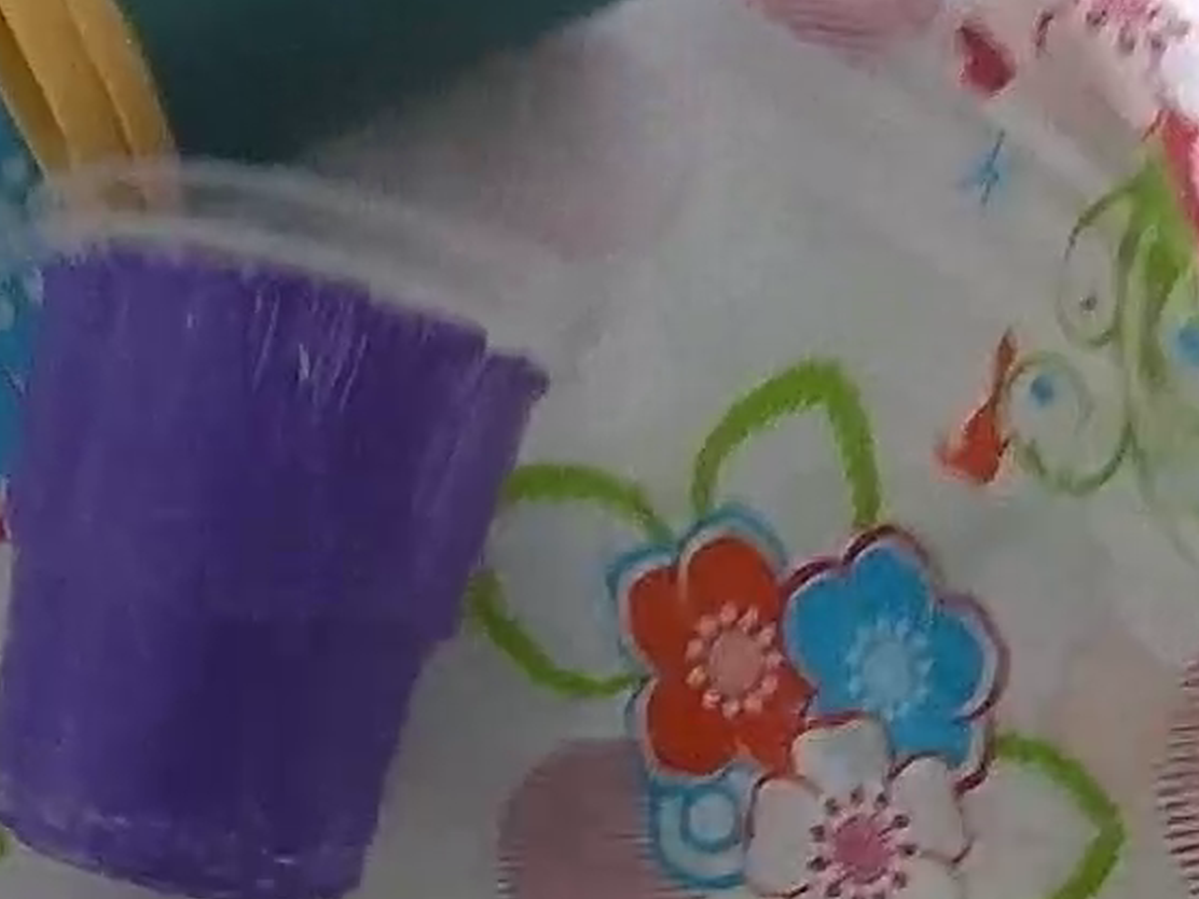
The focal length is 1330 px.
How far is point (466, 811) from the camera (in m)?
0.20
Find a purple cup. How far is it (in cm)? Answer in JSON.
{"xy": [272, 386], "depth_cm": 14.2}
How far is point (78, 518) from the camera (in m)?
0.15
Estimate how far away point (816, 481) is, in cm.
22.0
